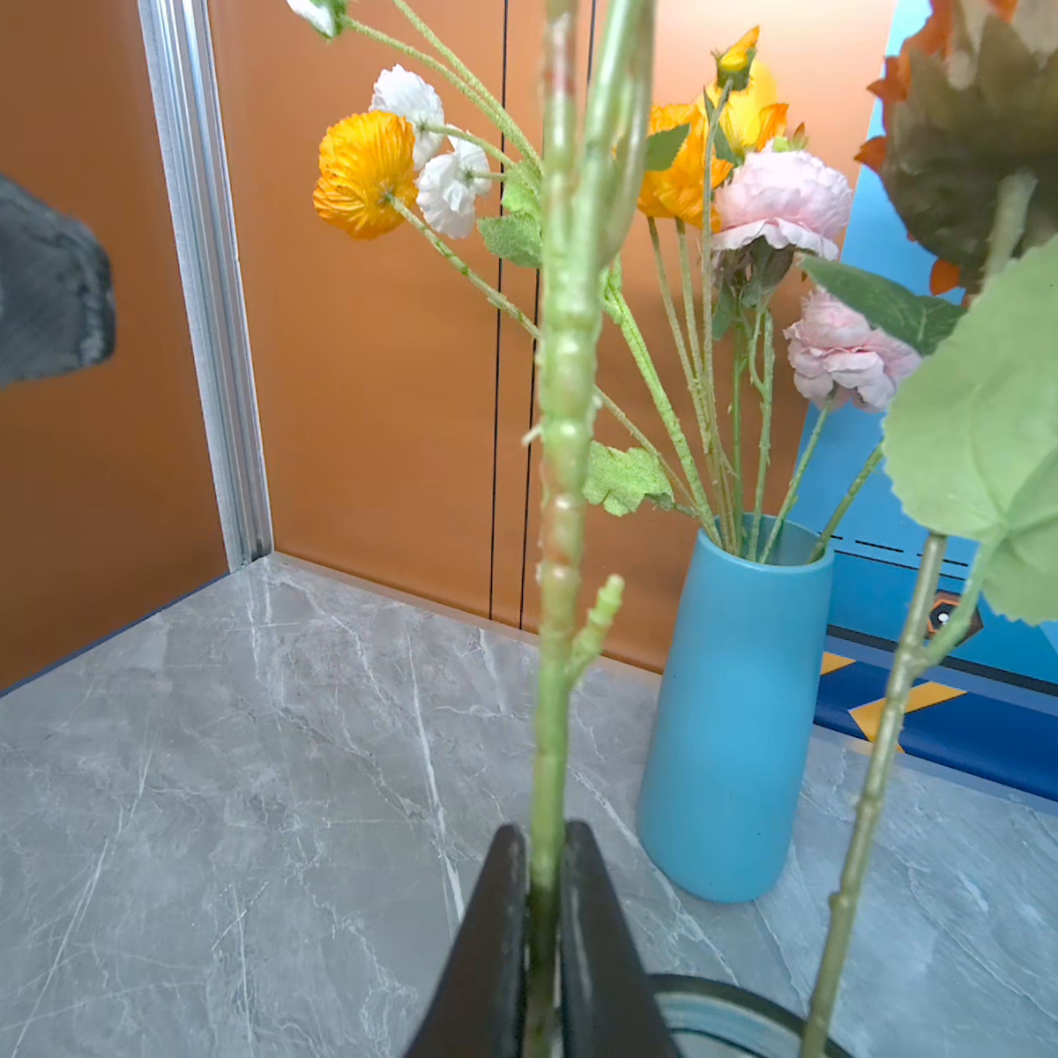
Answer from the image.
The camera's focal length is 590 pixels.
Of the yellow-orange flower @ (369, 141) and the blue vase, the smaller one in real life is the yellow-orange flower.
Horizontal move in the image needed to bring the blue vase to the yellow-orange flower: left.
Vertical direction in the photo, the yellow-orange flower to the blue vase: down.
